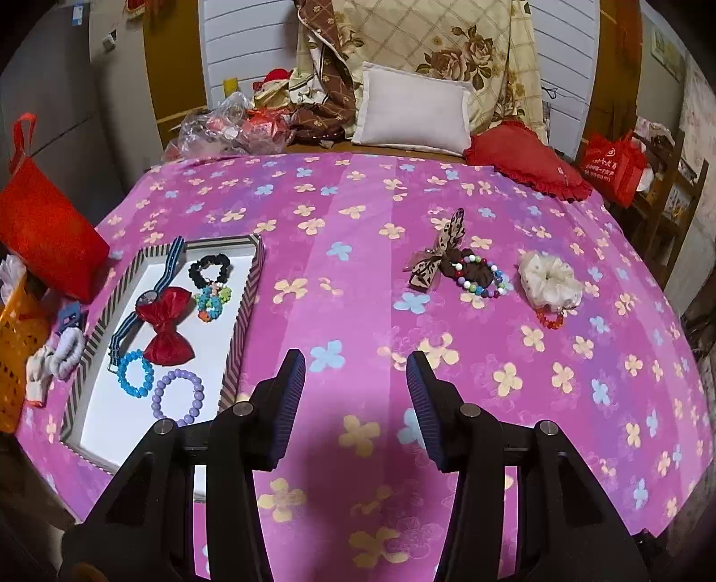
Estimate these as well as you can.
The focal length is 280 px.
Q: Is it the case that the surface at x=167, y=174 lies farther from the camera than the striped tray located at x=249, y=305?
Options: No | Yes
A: Yes
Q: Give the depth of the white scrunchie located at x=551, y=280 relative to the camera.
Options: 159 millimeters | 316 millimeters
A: 316 millimeters
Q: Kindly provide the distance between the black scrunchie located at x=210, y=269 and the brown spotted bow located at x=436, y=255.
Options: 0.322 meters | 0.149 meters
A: 0.322 meters
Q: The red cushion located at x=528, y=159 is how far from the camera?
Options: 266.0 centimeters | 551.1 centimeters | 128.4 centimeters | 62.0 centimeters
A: 62.0 centimeters
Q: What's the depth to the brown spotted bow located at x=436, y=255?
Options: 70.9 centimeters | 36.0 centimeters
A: 36.0 centimeters
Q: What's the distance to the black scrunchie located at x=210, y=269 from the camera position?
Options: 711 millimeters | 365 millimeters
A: 365 millimeters
